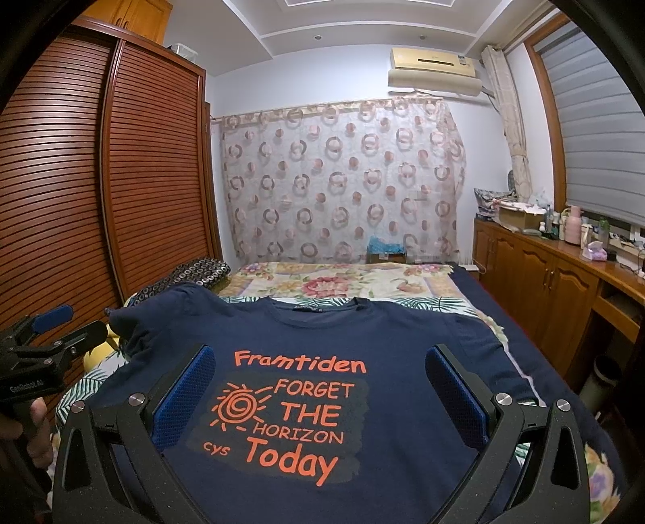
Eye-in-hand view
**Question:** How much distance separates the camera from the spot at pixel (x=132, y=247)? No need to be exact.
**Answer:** 0.8 metres.

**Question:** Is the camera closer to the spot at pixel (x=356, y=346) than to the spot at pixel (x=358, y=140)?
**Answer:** Yes.

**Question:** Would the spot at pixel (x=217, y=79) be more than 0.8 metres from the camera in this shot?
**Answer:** Yes.

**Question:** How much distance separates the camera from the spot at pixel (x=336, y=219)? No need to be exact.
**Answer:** 2.1 metres.

